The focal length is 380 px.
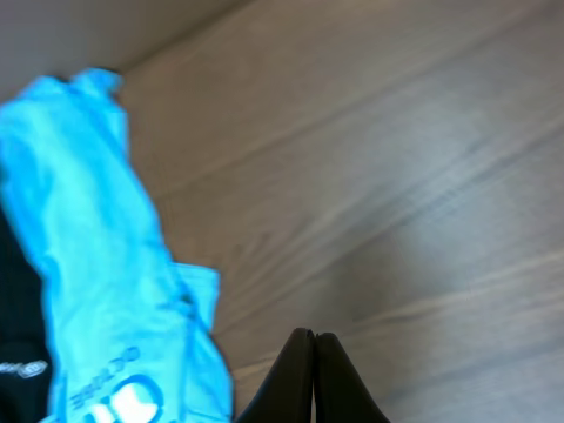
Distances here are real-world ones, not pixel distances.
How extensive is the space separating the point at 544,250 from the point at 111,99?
501 millimetres

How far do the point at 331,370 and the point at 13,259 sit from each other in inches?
20.76

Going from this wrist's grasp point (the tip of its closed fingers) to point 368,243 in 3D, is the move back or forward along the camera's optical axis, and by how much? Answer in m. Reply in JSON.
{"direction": "forward", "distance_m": 0.288}

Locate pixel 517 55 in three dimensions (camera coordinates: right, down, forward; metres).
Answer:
(0.228, -0.151, 0.349)

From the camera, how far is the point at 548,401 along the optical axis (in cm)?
32.4

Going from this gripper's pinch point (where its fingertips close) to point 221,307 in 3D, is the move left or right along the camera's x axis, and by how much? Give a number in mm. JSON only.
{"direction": "left", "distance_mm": 73}

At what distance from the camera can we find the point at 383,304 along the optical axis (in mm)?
374

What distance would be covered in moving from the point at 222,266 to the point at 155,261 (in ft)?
0.259

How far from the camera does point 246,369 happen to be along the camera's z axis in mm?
415

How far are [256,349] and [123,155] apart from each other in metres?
0.276

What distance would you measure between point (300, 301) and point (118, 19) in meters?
0.350

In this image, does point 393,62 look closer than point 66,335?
Yes

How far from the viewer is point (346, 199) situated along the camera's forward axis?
39.3 centimetres

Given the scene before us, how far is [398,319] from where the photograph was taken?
1.211 ft

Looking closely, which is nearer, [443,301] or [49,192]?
[443,301]

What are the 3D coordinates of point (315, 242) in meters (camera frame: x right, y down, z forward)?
(0.036, 0.033, 0.400)

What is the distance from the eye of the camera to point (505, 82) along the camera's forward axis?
35.1 centimetres

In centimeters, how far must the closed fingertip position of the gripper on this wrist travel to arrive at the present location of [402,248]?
29.9

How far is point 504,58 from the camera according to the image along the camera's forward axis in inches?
13.86

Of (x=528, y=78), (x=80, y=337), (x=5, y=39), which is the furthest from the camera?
(x=80, y=337)

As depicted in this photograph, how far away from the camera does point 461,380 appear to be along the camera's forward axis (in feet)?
1.142

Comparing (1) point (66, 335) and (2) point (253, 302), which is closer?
(2) point (253, 302)

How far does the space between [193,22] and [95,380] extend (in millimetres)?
421

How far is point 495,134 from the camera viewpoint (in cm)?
35.1

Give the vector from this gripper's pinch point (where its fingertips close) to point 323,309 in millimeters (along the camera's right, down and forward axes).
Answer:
(36, 68, 298)

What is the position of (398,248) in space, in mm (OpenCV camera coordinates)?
(117, 37, 373)

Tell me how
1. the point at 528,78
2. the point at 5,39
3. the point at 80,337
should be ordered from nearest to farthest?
the point at 528,78, the point at 5,39, the point at 80,337
